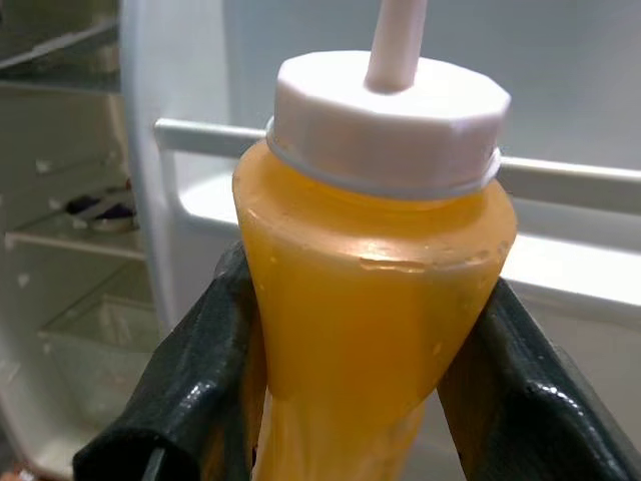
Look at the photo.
depth to the yellow squeeze bottle at (371, 301):
0.057 m
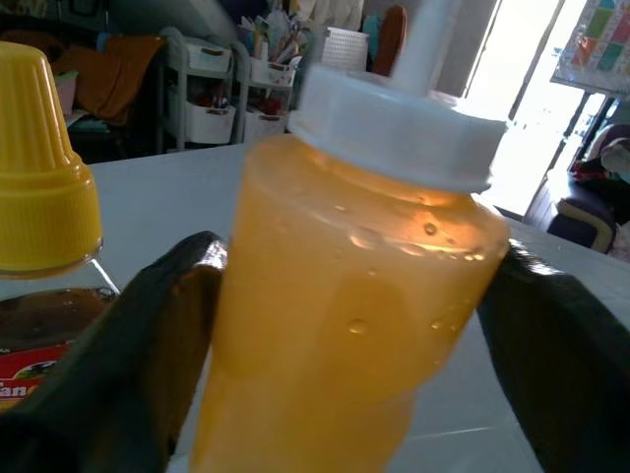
depth to the spot at (9, 186):
0.094 m
